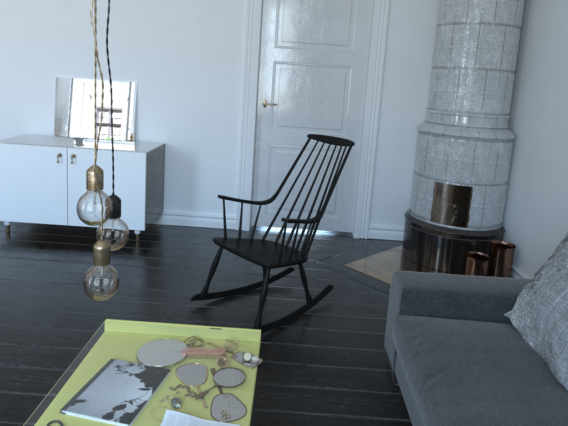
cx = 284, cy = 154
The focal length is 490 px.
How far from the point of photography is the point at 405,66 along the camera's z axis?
13.5 ft

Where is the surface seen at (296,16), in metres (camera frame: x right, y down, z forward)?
(0.10, -1.16, 4.11)

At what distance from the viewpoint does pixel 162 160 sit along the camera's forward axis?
9554 millimetres

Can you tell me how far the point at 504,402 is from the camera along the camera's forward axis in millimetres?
1564

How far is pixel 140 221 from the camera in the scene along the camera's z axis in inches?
149

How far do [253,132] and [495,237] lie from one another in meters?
2.08

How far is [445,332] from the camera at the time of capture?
6.44 feet

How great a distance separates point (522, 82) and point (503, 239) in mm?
1203

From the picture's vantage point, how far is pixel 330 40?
413 centimetres

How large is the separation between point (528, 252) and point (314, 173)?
1.78 meters

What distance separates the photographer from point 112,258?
350cm

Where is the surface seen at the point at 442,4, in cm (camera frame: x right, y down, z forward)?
(118, -112, 363)

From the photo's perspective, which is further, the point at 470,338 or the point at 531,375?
the point at 470,338

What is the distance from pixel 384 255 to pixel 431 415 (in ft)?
7.80

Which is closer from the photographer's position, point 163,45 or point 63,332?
point 63,332

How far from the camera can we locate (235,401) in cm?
991

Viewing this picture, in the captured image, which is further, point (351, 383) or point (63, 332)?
point (63, 332)

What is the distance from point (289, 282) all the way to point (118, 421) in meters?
7.24

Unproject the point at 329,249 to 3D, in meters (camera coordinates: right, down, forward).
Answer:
(0.37, 0.77, 3.99)

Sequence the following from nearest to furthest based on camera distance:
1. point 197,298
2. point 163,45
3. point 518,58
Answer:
point 197,298, point 518,58, point 163,45

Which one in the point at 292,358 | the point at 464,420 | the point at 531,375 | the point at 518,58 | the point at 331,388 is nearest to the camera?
the point at 464,420

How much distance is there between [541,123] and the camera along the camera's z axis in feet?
10.9

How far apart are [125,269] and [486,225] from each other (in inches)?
102
